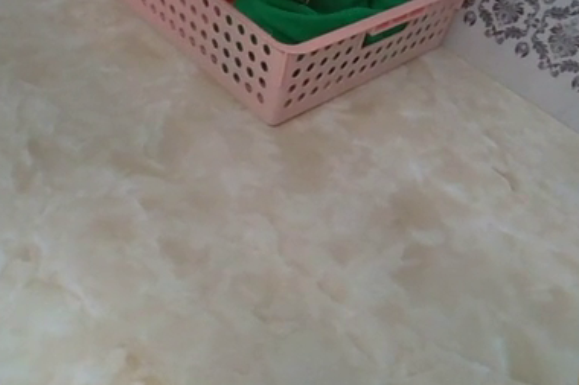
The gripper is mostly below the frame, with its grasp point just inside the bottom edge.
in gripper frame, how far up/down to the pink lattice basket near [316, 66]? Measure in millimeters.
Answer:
73 mm down.
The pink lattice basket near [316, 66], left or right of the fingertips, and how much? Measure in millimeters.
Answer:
24 mm to the right.
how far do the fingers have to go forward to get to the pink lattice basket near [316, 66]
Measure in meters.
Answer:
0.359 m.
